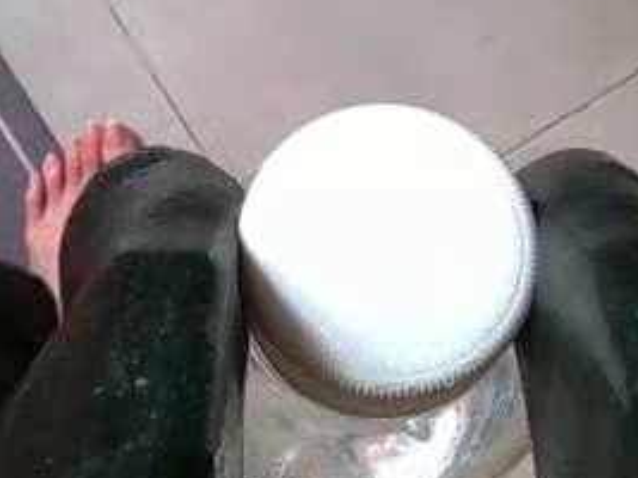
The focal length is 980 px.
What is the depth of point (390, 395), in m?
0.08
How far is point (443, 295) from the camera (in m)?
0.08
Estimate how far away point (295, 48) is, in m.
0.68
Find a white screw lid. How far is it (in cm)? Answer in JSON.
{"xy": [383, 223], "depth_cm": 8.6}
